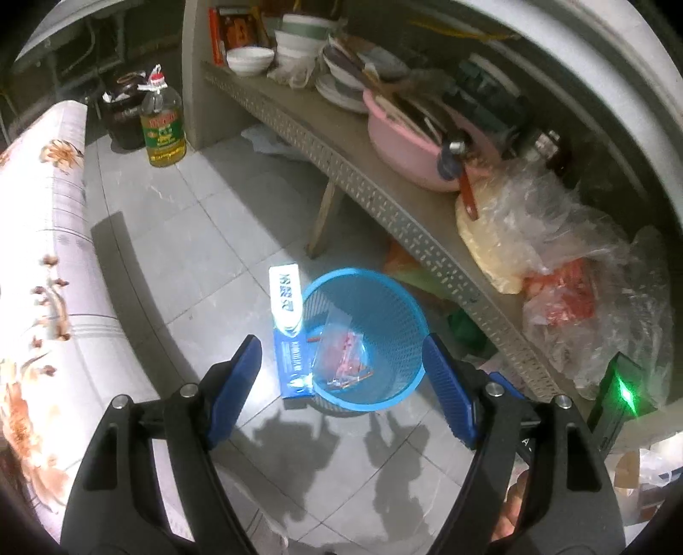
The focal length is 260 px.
**What would you say the width of the long blue-and-white toothpaste carton is (inches)? Tell me briefly.**
Around 1.9 inches across.

**From the red-and-green label at pixel (162, 129), how far is the long blue-and-white toothpaste carton at pixel (295, 372) (inches)? Answer in a sentence.**
My estimate is 34.0 inches.

**how far away is the long blue-and-white toothpaste carton from the camera in this shot
In inches, please. Tell me briefly.**
Estimated at 14.5 inches.

**How far off is the red-and-green label from whoever took this picture (inches)? Answer in a sentence.**
I'd say 24.7 inches.

